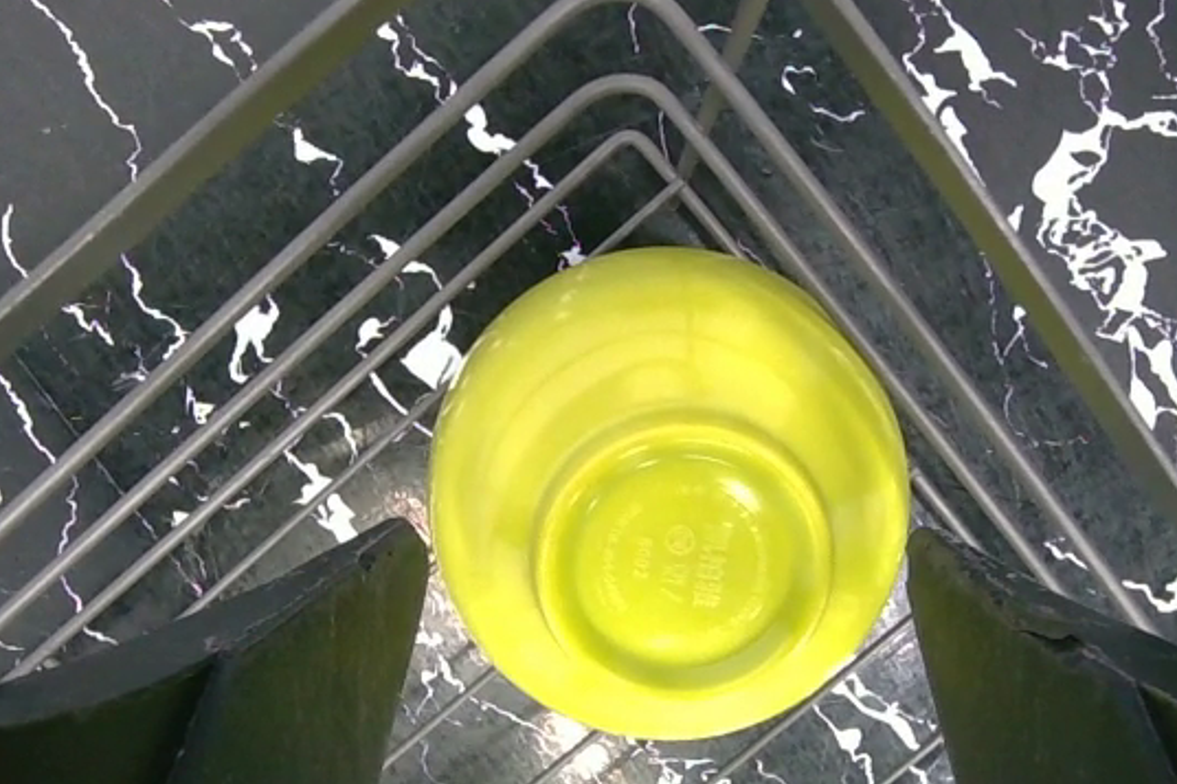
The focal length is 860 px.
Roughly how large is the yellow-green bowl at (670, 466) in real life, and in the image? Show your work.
Real size ≈ 9.6 cm
Opposite edges: (669, 249), (669, 736)
Size in the image = 736 - 249 = 487 px
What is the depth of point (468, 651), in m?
0.237
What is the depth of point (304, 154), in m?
0.213
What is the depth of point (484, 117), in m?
0.214
